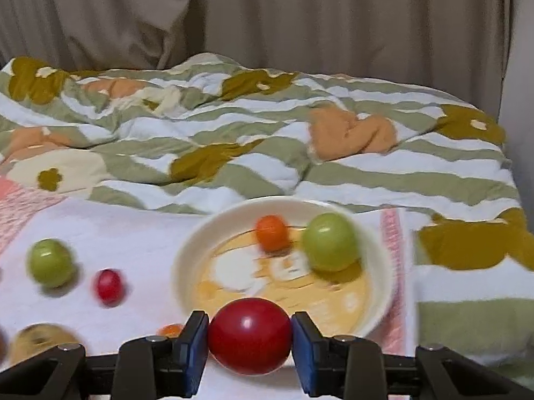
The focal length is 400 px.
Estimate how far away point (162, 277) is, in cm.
39.7
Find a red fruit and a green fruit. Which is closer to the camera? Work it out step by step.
Red fruit: at (251, 330), depth ≈ 12.8 cm
Green fruit: at (329, 241), depth ≈ 35.2 cm
Depths: 12.8 < 35.2
Closer to the camera: red fruit
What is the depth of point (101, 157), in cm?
89.3
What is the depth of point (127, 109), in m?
1.06
